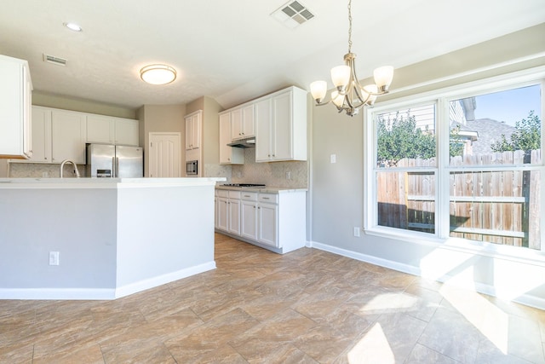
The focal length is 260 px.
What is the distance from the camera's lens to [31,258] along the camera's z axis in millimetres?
2328

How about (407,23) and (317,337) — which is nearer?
(317,337)

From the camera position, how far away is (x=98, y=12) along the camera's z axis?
8.27 ft

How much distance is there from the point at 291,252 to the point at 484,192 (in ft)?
7.85

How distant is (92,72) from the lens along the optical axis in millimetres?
3885

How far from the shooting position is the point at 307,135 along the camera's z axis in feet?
13.0

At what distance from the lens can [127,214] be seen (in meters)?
2.40

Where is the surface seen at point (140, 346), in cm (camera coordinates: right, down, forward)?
(-87, 109, 169)

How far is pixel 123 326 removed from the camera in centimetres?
192

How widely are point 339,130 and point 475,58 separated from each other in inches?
62.8

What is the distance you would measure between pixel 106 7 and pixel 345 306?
11.6ft

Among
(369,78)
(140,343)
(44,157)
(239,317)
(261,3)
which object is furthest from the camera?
(44,157)

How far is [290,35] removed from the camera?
293cm

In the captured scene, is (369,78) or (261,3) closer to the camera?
(261,3)

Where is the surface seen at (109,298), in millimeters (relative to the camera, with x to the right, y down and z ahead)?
(-1479, 1058, 2316)

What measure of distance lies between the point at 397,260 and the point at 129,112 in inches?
239

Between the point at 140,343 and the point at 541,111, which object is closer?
the point at 140,343

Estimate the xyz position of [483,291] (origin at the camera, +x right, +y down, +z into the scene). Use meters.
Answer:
(2.02, 1.05, 2.45)

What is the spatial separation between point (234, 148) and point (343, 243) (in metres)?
2.76

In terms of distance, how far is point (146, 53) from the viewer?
333 cm

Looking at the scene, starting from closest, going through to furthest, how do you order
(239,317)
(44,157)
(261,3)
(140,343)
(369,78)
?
(140,343)
(239,317)
(261,3)
(369,78)
(44,157)

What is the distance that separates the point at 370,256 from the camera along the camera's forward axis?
3.30 m

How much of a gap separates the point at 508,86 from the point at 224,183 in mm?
4509
